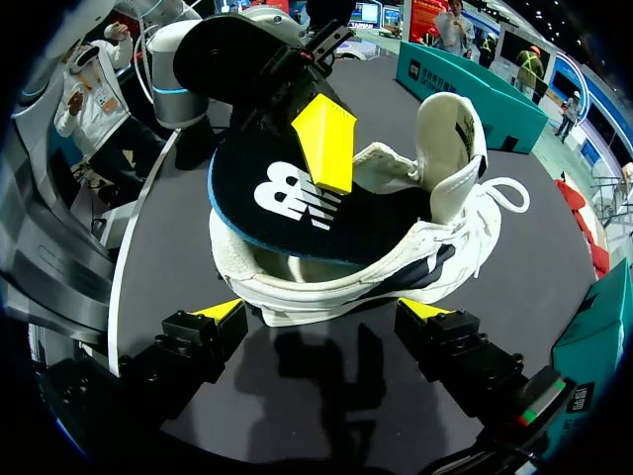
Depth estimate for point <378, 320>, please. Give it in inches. 7.1
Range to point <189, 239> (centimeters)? 23.6
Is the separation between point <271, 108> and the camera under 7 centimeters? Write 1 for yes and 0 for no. 0
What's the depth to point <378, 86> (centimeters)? 46.3
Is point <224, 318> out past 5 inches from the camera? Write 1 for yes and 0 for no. 0
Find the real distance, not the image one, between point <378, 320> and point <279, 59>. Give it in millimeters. 223
